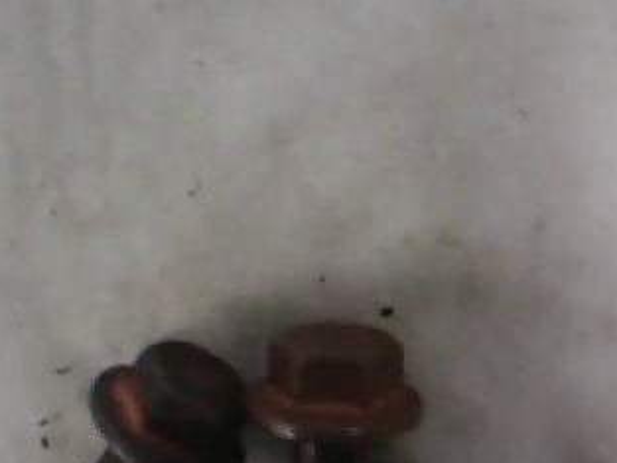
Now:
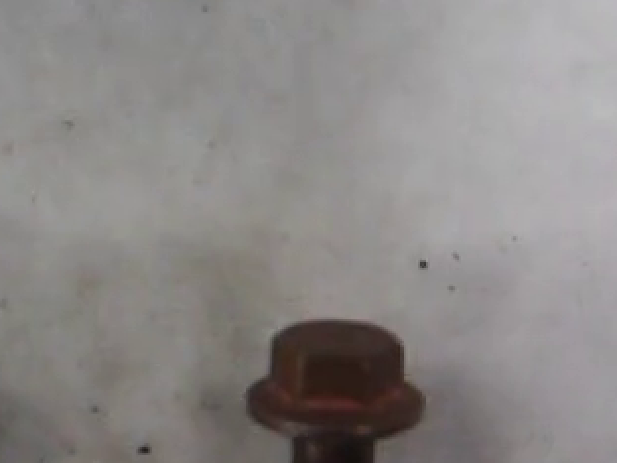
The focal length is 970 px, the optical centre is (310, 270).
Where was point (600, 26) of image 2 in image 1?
out of view
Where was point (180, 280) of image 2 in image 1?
[380, 108]
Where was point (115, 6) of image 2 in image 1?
out of view
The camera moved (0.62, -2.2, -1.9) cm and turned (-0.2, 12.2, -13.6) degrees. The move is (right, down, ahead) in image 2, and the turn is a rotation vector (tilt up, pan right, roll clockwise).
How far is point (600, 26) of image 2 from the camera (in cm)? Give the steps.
Match in image 1: out of view, so can't triangulate
Depth ≈ 13.1 cm
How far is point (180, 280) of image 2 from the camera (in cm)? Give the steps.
Match in image 1: (380, 108)
Lens distortion: small
Without the rotation = (380, 108) rotated by (0.2, -12.2, 13.6) degrees = (211, 101)
Parallax in y = 101 − 280 = -179 px
Pixels from centre = 101 − 270 = -169 px
Depth = (focal length × move down − pixels from centre × move ahead) / parallax = (970 × (-2.2) − (-169) × (-1.9)) / (-179) = (-2134 − 321.1) / (-179) = -2455.1 / (-179) = 13.7 cm
